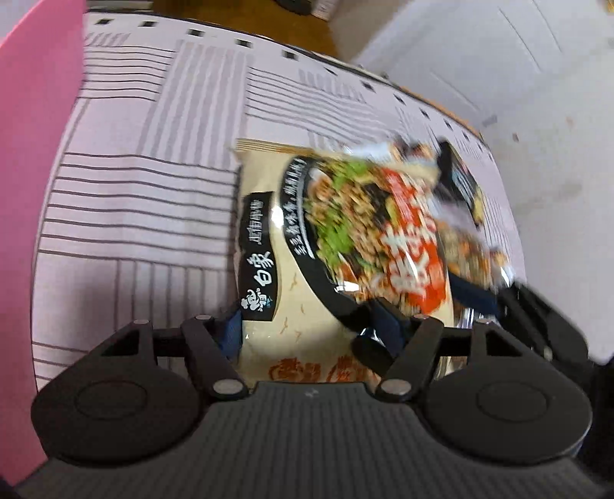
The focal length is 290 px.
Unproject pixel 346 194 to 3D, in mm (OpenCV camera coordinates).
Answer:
(25, -29, 195)

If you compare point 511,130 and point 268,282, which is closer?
point 268,282

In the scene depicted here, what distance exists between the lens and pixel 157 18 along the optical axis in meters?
0.209

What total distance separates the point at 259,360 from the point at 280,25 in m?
1.377

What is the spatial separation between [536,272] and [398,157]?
1472 millimetres

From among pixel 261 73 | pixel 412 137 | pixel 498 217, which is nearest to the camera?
pixel 261 73

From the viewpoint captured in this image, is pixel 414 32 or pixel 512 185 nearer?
pixel 414 32

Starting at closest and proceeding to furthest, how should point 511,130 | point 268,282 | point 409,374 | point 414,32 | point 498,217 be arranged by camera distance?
point 409,374
point 268,282
point 498,217
point 414,32
point 511,130

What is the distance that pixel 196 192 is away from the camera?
7.04 inches

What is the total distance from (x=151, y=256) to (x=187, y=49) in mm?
204

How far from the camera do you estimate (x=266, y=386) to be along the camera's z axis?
0.200 feet

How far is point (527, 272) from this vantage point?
121.8 centimetres

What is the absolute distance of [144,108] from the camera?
0.578ft

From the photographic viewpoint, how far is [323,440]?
4.6cm

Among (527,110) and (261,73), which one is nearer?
(261,73)

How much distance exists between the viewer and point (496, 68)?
102.4 cm

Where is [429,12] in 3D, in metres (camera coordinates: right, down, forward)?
(0.491, -0.912, 0.823)

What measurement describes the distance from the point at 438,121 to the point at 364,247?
333 mm

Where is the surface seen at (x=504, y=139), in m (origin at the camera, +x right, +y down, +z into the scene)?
(1.175, -0.581, 1.359)

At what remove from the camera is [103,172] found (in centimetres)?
14.9

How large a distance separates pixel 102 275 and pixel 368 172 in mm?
195

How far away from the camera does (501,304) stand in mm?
202

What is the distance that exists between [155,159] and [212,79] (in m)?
0.099
